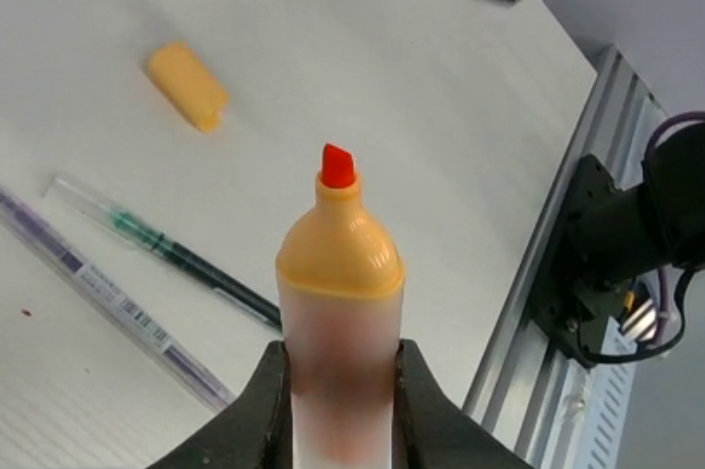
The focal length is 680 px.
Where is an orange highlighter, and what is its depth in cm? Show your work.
Position in the image: (338, 265)
Endpoints: (283, 325), (400, 314)
Size in the image = √((400 − 283)² + (325 − 314)²) = 118 px
True size ≈ 2.1 cm
Distance = focal length × true size / size in the image = 680 × 2.1 / 118 = 12.1 cm
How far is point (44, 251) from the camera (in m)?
0.273
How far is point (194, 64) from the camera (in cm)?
33.6
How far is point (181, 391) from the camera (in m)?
0.290
